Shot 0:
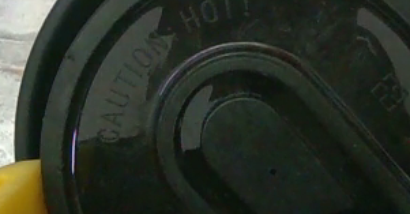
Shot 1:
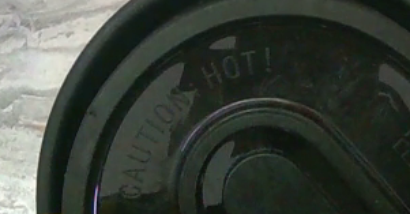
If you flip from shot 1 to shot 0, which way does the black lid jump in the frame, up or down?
up

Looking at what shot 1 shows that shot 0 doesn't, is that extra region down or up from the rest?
up

